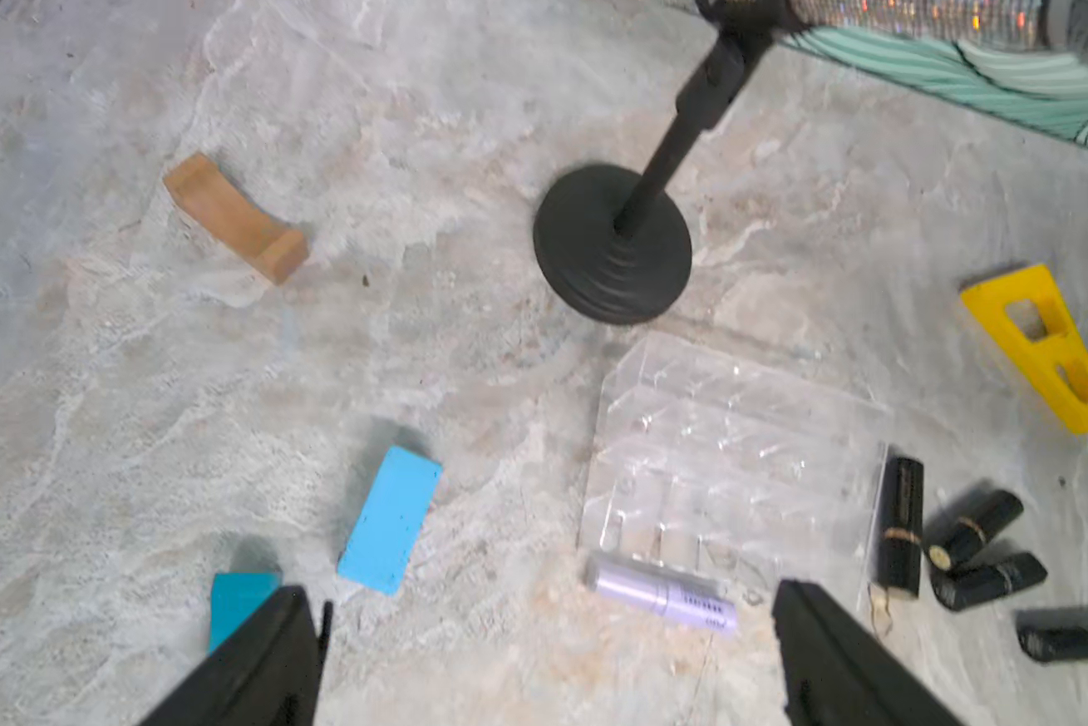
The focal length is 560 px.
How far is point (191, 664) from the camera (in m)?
0.244
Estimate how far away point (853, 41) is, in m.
0.555
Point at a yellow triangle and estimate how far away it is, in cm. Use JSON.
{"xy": [1037, 349], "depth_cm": 44.1}
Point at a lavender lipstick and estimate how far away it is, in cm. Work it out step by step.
Location: (667, 595)
Opposite edges: (587, 567), (736, 620)
Size in the image = sqrt((736 - 587)^2 + (620 - 567)^2) = 158 px
Physical size: about 8.4 cm
Depth = focal length * physical size / size in the image = 560 * 8.4 / 158 = 29.8 cm
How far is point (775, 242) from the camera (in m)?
0.433
